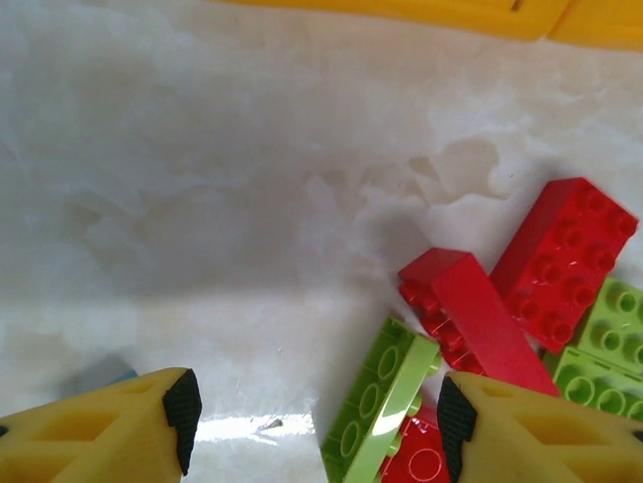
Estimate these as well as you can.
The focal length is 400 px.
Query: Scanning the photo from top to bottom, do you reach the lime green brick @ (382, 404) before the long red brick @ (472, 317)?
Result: no
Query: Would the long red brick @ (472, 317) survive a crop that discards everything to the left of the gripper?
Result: yes
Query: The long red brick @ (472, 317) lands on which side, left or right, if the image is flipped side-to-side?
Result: left
